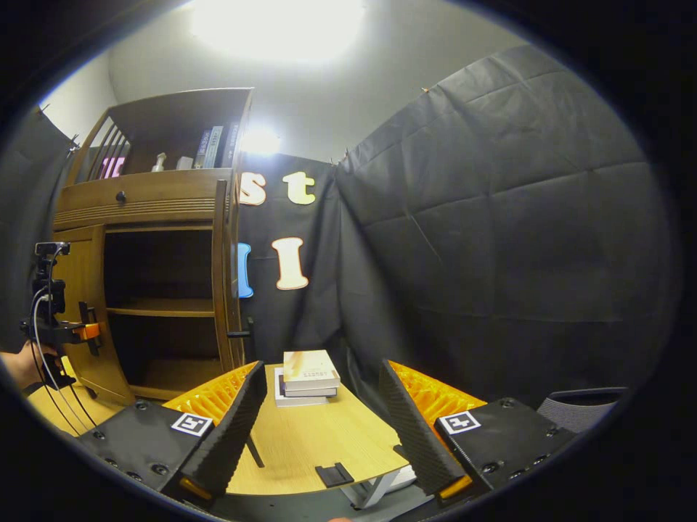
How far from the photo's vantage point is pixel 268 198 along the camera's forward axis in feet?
4.05

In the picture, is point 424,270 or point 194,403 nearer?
point 194,403

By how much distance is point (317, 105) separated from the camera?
1.39 m

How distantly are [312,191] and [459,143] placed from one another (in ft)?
3.27

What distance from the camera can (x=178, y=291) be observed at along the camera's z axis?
0.66m

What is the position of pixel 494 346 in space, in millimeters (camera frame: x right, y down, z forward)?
(381, 243, 477)

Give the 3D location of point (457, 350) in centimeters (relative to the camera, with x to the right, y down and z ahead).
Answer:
(32.6, 29.2, 58.7)

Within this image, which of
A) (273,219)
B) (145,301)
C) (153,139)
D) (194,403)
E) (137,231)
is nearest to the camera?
(194,403)

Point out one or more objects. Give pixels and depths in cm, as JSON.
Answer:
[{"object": "cabinet", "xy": [147, 196], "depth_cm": 36.6}, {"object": "light wooden table", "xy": [306, 442], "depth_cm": 37.9}]

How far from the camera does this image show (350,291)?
45.88 inches

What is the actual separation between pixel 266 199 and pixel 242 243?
330mm

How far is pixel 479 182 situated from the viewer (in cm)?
52.5

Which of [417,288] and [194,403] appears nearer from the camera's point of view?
[194,403]

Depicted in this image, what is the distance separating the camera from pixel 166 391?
1.231ft

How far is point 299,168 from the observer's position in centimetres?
137.4

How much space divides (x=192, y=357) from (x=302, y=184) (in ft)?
4.02

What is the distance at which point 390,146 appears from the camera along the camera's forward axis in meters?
0.92

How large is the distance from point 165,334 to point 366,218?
1044mm
